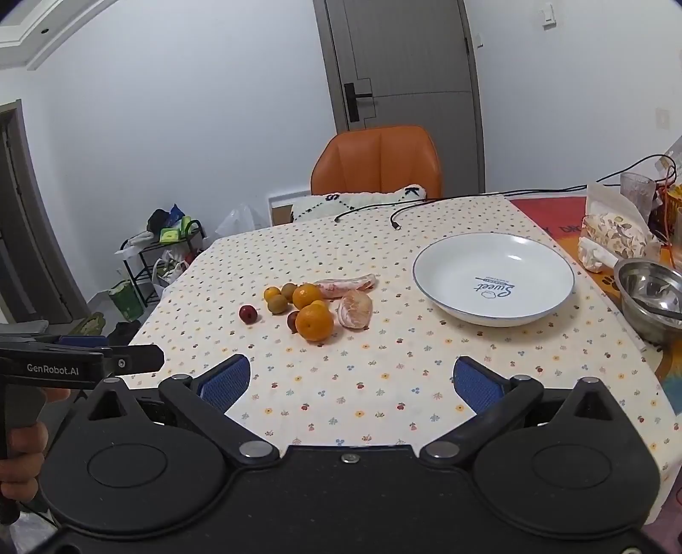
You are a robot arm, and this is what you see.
1. Is the peeled pomelo segment at pixel (x=355, y=309) further back in the scene than pixel (x=147, y=190)? (Y/N)
N
2. Is pixel (x=139, y=145) further back in the scene than pixel (x=559, y=326)? (Y/N)
Y
3. Is pixel (x=541, y=200) further back in the scene than the dark red fruit at pixel (x=292, y=320)? (Y/N)
Y
